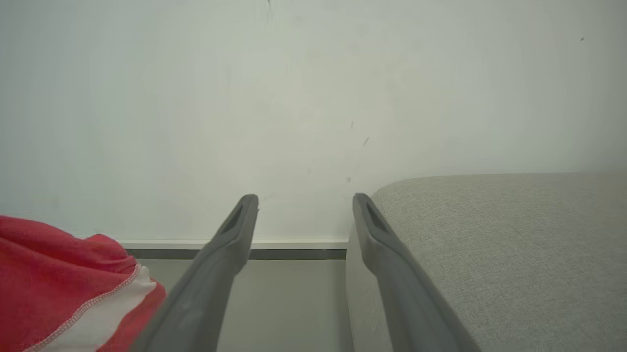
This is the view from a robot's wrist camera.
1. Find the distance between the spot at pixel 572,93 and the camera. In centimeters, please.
roughly 42.3 cm
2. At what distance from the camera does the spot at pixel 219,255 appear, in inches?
roughly 3.2 in
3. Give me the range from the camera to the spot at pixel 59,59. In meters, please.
roughly 0.407 m
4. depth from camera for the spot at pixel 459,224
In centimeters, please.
roughly 26.6 cm
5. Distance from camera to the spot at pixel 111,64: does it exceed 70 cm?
no
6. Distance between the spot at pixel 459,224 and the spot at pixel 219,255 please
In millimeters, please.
roughly 267 mm
